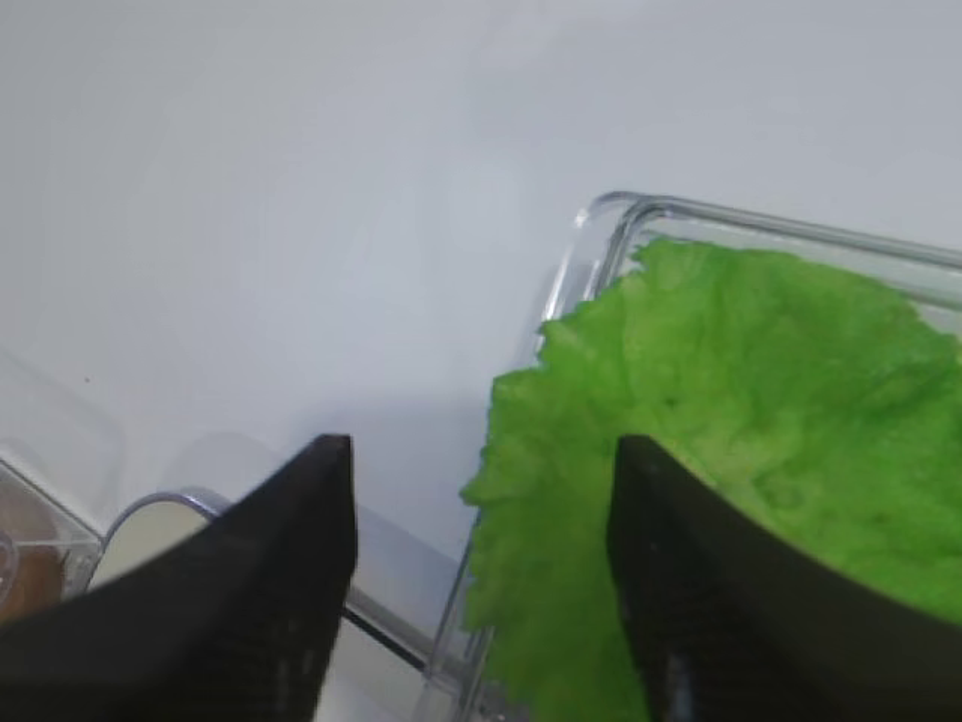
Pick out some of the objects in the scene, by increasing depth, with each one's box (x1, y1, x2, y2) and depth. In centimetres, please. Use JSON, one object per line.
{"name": "green lettuce leaf", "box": [463, 239, 962, 722], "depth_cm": 15.9}
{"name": "round white lid", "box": [89, 493, 225, 588], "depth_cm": 26.2}
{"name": "clear plastic container", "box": [0, 463, 101, 624], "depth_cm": 28.6}
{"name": "clear plastic box", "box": [0, 349, 123, 624], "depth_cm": 31.1}

